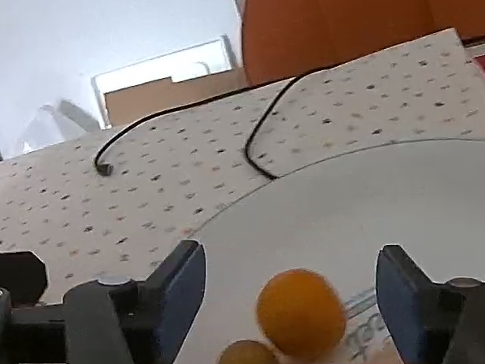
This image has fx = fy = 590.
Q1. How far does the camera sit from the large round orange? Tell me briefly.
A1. It's 21.7 cm away.

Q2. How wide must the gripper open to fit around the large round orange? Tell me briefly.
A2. The large round orange: about 3.7 cm.

